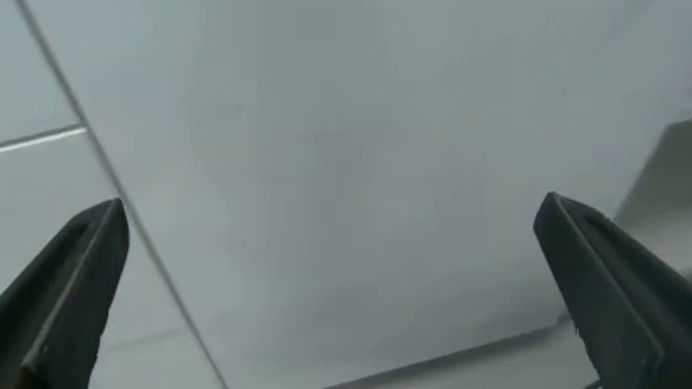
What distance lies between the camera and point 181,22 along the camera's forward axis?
0.257 metres

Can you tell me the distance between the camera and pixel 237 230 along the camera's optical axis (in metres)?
0.379

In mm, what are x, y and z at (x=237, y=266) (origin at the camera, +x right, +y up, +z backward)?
(-83, -54, -408)

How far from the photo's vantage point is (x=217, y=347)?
489 millimetres

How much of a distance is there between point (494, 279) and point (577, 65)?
255 mm

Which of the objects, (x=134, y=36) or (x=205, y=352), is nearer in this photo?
(x=134, y=36)

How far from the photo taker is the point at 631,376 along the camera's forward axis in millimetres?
94

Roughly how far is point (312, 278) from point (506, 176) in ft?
0.562

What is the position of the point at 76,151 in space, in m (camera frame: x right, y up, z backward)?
(-0.146, 0.024, -0.288)

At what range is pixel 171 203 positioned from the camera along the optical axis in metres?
0.339

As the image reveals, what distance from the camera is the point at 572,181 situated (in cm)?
46.9

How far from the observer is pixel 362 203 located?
401 millimetres

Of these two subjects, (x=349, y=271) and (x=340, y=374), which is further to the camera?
(x=340, y=374)

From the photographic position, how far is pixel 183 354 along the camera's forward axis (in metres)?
0.481

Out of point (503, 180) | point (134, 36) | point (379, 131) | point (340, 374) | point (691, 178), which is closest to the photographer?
point (134, 36)

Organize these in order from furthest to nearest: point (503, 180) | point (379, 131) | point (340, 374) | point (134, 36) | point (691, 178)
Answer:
point (691, 178) → point (340, 374) → point (503, 180) → point (379, 131) → point (134, 36)

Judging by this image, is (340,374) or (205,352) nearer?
(205,352)

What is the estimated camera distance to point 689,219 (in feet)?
2.453

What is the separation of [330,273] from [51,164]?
0.775 feet

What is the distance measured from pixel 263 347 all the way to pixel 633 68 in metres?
0.376

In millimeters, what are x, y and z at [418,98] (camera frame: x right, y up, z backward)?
(42, 57, -344)

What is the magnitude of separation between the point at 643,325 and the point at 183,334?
0.419 m

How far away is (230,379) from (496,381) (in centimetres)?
37.3
